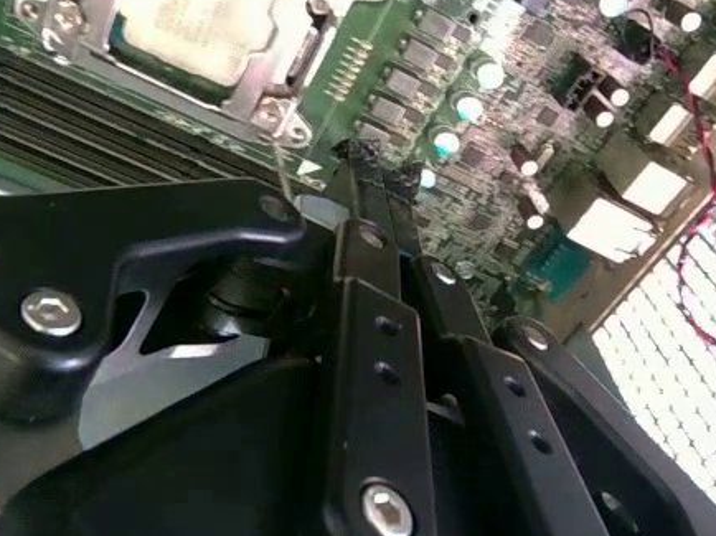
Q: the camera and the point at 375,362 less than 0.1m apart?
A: yes
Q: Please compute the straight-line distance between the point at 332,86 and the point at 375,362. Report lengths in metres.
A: 0.149
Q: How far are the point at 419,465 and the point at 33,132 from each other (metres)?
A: 0.198
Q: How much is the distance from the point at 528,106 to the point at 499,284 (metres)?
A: 0.073
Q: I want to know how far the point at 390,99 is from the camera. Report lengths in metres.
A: 0.212
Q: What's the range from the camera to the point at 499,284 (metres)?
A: 0.262
